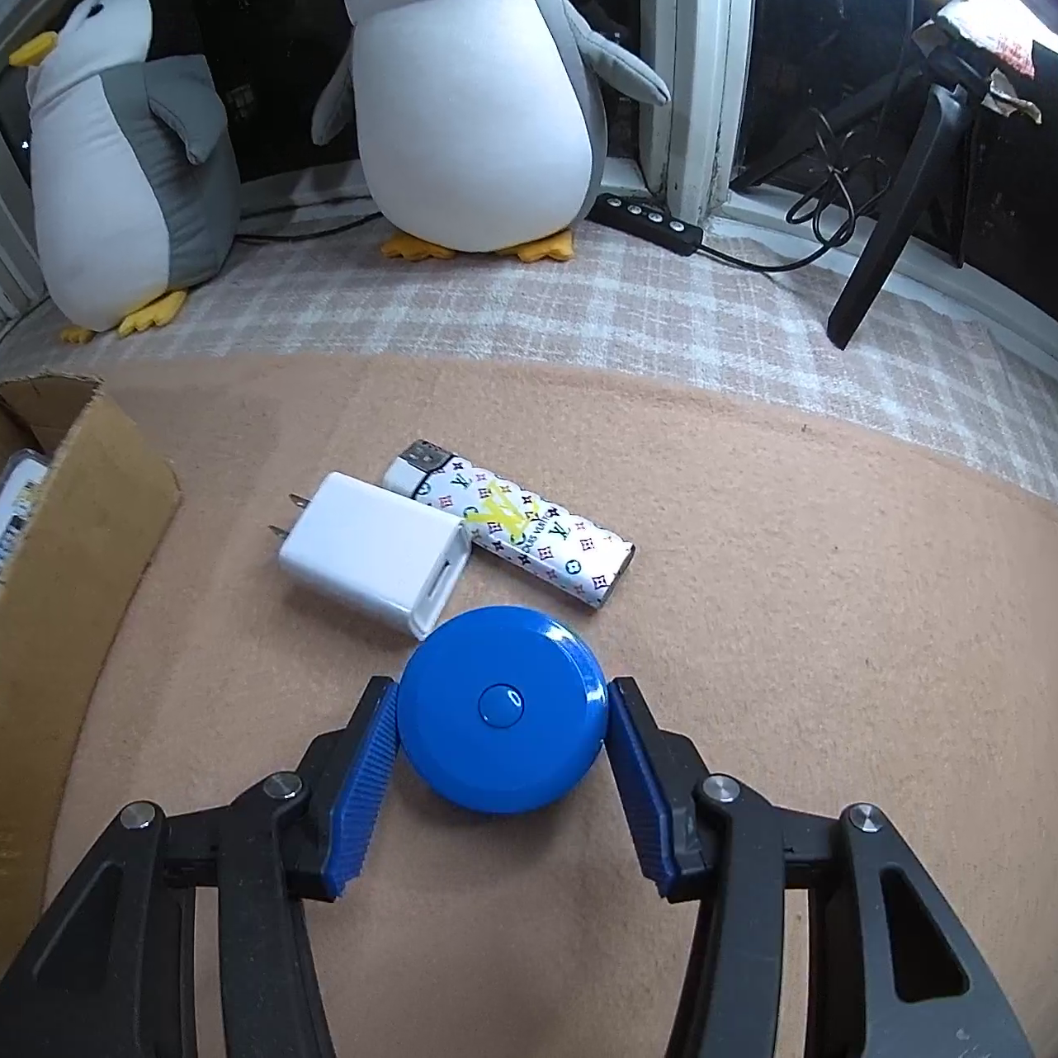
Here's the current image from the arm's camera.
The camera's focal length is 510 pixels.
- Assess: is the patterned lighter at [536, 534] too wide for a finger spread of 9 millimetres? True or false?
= true
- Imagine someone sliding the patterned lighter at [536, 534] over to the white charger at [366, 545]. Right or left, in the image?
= left
